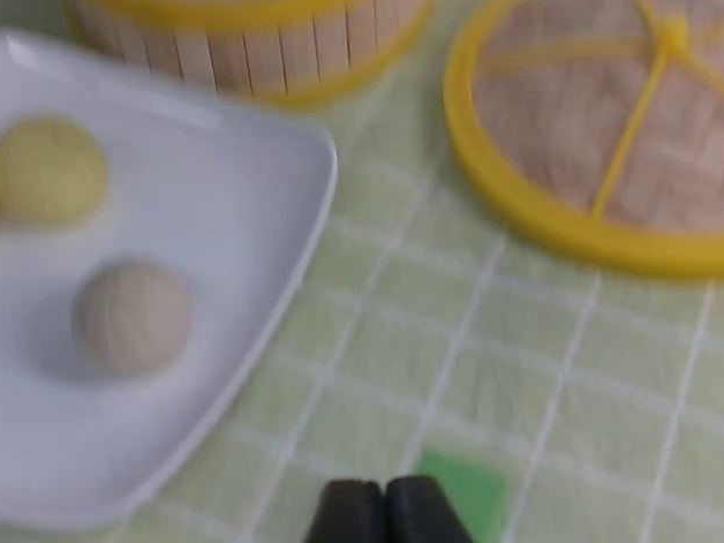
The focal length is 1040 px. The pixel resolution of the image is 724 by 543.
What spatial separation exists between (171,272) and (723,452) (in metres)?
0.244

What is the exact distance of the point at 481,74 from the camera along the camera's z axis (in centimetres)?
55.0

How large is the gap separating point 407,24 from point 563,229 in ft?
0.533

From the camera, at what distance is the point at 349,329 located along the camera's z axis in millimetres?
476

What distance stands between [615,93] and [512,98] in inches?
1.99

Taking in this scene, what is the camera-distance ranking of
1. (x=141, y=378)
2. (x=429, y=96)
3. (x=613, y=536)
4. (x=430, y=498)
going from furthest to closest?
(x=429, y=96) > (x=141, y=378) > (x=613, y=536) > (x=430, y=498)

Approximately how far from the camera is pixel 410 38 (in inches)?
23.31

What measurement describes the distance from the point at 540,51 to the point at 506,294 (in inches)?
5.59

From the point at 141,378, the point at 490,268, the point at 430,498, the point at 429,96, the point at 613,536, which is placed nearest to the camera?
the point at 430,498

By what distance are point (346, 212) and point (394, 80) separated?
0.329 feet

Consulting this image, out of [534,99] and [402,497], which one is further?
[534,99]

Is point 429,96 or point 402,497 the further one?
point 429,96

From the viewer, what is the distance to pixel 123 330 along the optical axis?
43.2 centimetres

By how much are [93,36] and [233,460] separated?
0.842ft

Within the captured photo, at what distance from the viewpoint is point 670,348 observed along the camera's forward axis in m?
0.462

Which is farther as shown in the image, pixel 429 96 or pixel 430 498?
pixel 429 96

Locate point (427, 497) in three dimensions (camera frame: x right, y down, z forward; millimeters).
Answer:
(7, 23, 107)

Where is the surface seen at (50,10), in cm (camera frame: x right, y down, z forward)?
(-18.6, -15.6, 62.4)

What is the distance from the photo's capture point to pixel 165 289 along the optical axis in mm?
444

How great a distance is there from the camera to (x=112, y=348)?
0.434m

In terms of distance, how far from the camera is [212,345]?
0.468 m

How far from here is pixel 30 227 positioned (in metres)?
0.515

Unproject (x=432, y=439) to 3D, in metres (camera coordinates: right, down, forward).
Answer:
(0.030, 0.071, 0.438)
